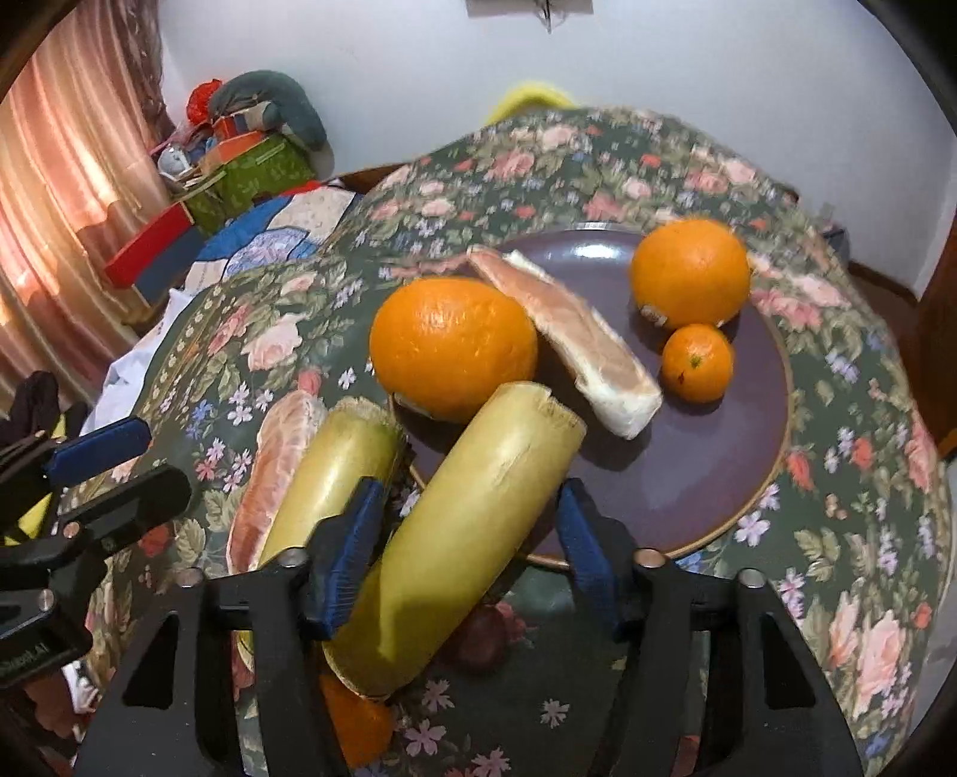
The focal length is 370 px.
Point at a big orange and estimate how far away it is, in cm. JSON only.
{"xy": [447, 341], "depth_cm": 12.4}
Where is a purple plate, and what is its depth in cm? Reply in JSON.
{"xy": [679, 484], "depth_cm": 12.4}
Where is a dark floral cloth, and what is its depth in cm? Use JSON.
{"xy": [643, 171], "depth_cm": 35.0}
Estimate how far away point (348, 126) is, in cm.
116.6
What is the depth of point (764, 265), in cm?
21.7
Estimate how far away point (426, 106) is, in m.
1.060
